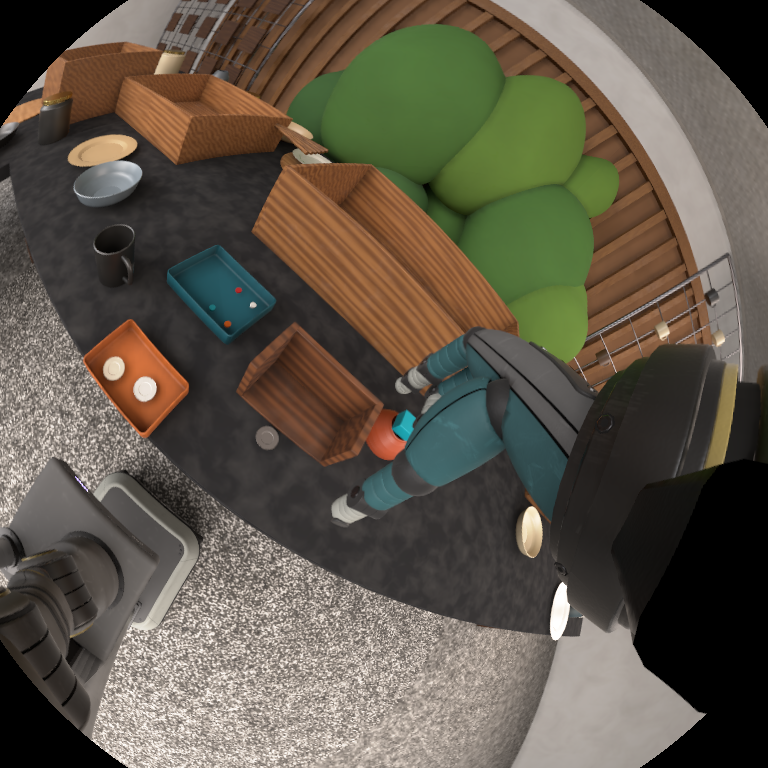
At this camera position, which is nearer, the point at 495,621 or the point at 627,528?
the point at 627,528

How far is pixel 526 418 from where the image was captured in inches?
2.40

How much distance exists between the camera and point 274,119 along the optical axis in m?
0.656

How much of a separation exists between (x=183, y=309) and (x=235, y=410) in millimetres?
234

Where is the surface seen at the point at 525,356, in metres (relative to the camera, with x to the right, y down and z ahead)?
(0.043, -0.008, 0.076)

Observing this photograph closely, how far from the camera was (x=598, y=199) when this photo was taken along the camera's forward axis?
3.224 feet

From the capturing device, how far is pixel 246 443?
43.5 cm

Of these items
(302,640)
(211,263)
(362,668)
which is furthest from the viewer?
(362,668)

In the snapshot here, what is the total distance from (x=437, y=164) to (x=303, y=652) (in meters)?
2.393

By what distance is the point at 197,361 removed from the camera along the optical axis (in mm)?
426

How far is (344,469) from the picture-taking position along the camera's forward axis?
539 millimetres

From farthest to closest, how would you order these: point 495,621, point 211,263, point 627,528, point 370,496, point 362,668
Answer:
point 362,668, point 495,621, point 211,263, point 370,496, point 627,528

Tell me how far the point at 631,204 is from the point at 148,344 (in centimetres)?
255.1

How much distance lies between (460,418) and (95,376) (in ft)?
1.758

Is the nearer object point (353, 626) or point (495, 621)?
point (495, 621)

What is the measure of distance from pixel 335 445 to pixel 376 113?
132.6cm

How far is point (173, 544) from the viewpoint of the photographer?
598mm

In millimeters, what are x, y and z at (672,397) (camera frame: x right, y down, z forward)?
(42, 2, 25)

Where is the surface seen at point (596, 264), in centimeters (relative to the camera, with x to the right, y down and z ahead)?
(157.9, -88.8, 150.9)

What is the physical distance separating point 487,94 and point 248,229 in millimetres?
1183

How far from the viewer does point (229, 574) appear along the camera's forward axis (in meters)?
0.831

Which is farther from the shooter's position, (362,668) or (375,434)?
(362,668)

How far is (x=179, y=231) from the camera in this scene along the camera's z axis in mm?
471
